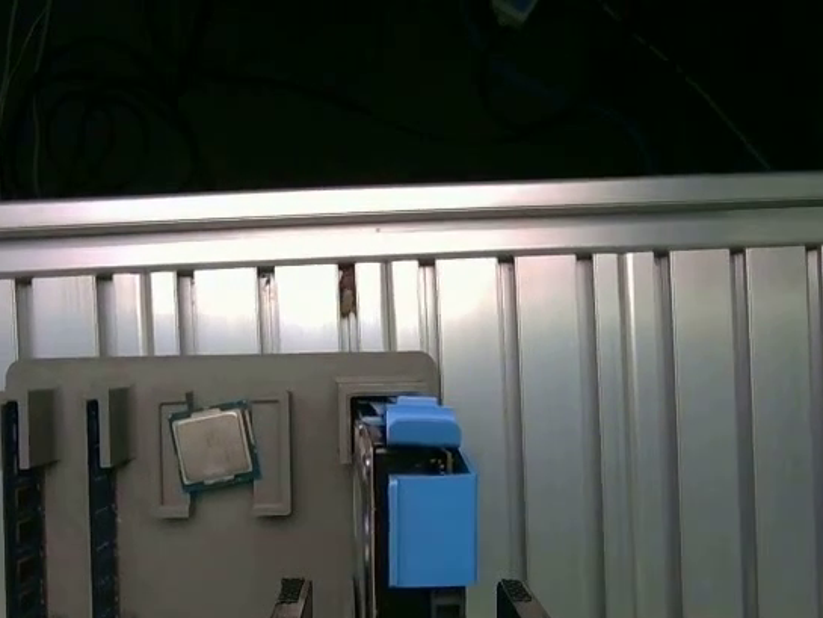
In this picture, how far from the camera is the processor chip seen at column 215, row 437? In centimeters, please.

27.5 centimeters

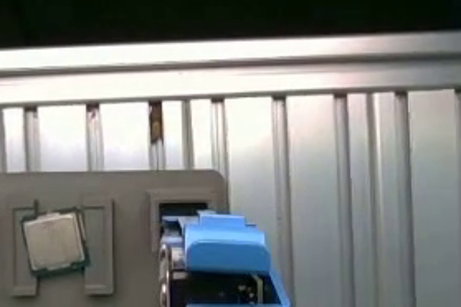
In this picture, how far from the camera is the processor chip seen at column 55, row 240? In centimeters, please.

39.8 centimeters

